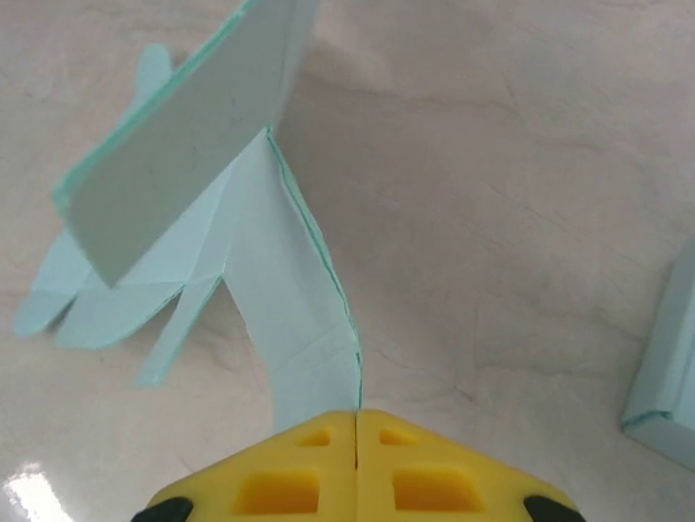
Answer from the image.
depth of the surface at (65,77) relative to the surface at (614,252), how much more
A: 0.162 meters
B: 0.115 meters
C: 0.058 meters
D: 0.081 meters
D
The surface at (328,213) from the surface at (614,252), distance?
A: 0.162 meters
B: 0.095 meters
A
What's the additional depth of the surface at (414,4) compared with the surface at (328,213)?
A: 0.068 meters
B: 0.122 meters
A
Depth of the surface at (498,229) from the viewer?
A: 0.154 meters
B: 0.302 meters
B
